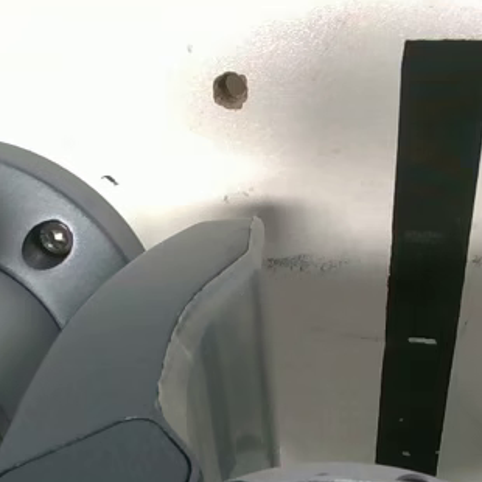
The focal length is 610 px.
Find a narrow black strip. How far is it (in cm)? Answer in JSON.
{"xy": [445, 73], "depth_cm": 14.0}
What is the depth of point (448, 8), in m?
0.133
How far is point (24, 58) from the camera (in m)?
0.151
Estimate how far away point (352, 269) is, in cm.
16.7
